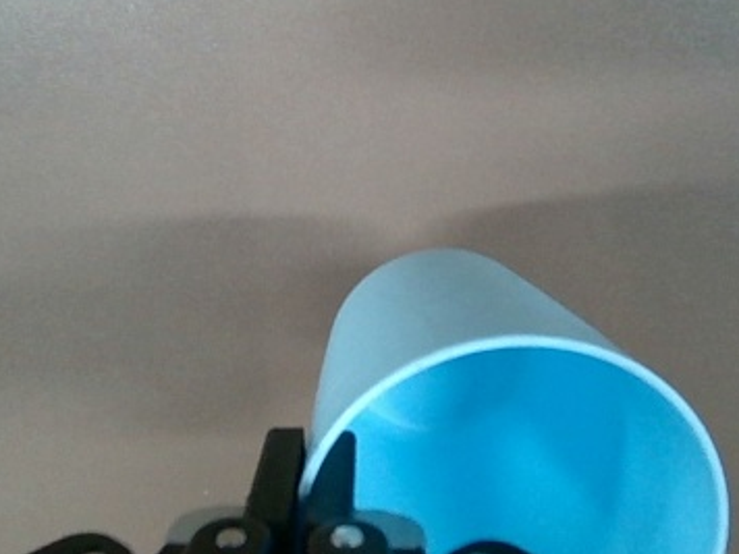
Looking at this photo, what's the depth of point (x=449, y=106)? Round it. 10 inches
What's the z-distance of point (x=432, y=52) from the camera? Round it. 9 inches
What distance is there between the cup at (x=519, y=453) and point (x=434, y=258)? Round it. 2 inches
Measure point (x=698, y=28) to point (x=449, y=106), straight line. Round it. 3 inches
How far does the cup at (x=519, y=453) lie from the point of view of this shot? Round it. 8 inches
